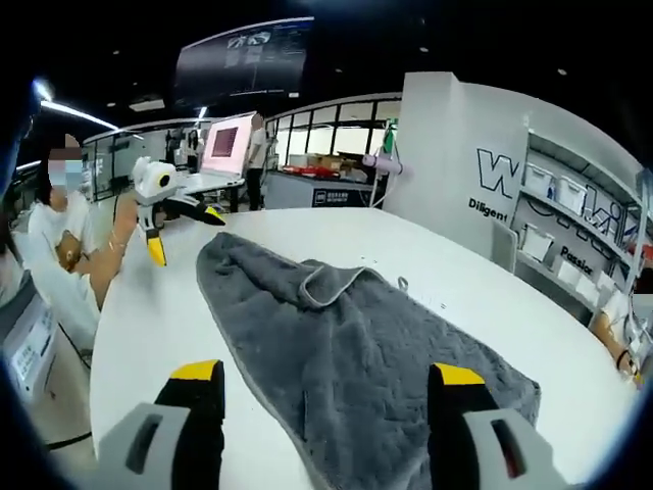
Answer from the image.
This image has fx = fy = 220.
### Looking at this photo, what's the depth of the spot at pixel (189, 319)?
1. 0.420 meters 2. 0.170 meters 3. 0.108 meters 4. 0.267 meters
4

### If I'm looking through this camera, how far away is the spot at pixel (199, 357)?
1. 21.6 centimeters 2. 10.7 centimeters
1

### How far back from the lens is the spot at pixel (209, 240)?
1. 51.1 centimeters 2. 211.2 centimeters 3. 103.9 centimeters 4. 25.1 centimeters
1

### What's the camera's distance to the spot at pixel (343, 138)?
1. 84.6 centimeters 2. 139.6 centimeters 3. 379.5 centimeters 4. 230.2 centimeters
3

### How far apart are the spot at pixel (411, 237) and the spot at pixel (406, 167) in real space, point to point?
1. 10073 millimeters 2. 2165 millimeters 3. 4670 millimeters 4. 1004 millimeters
2

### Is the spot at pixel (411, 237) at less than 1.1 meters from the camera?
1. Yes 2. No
1

